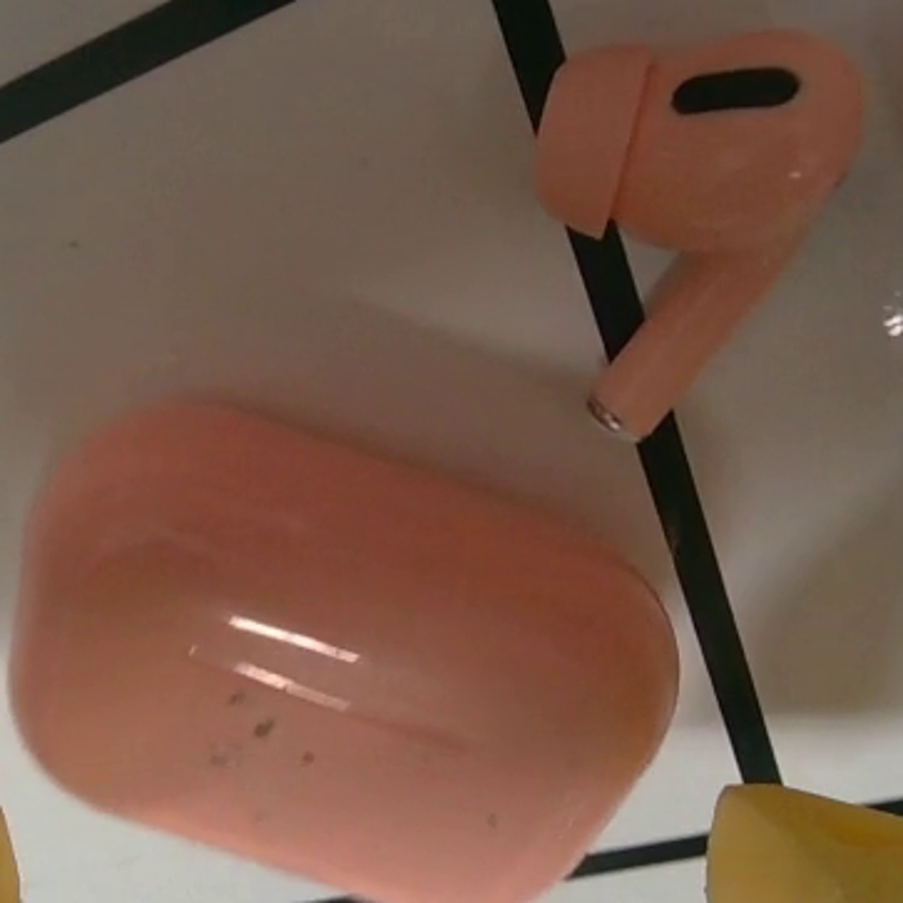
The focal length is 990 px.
Query: How wide does the pale pink charging case seen at [322, 660] measure?
Result: 62 mm.
